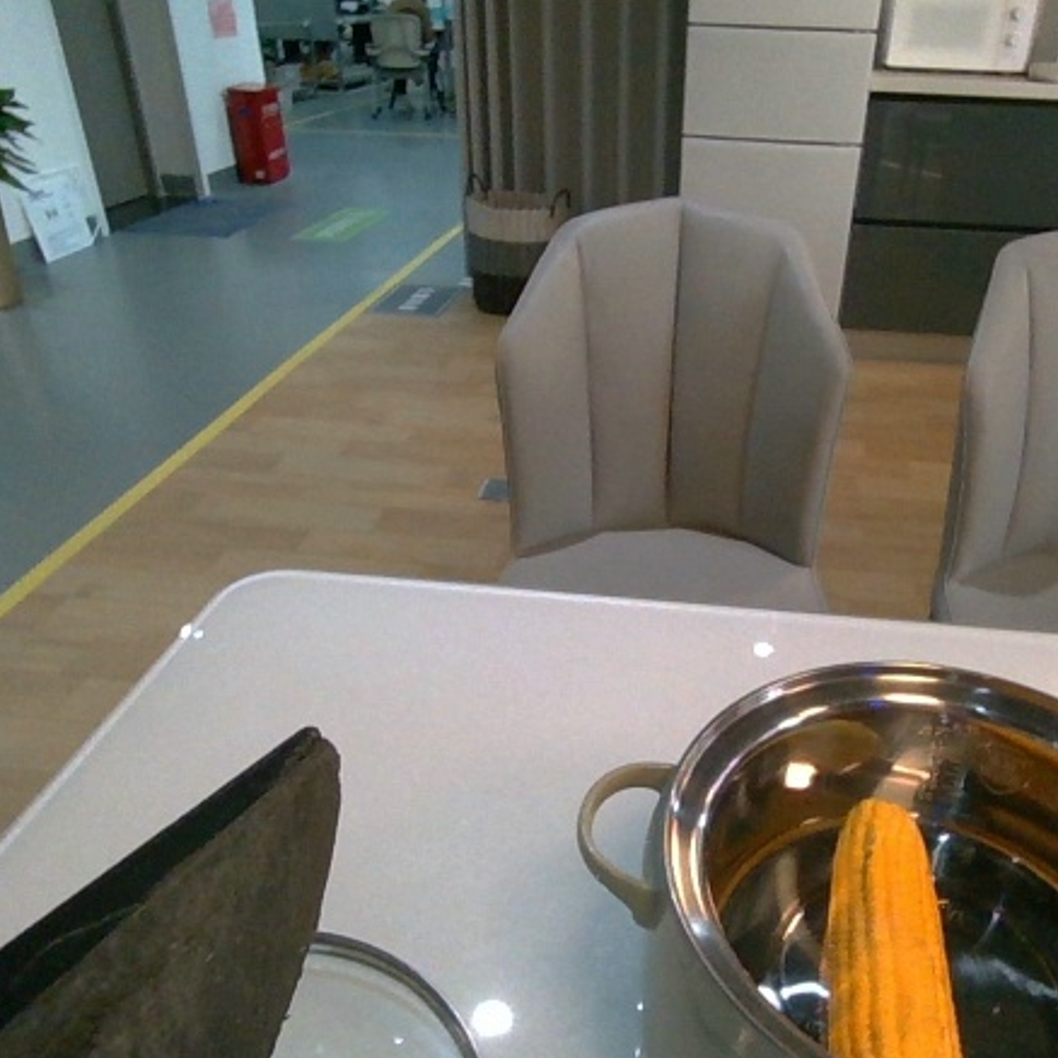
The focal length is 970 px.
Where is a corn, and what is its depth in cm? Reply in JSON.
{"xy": [892, 1032], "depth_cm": 35.4}
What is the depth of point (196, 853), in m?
0.077
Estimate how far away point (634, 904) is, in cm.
38.6
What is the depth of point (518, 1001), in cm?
47.5
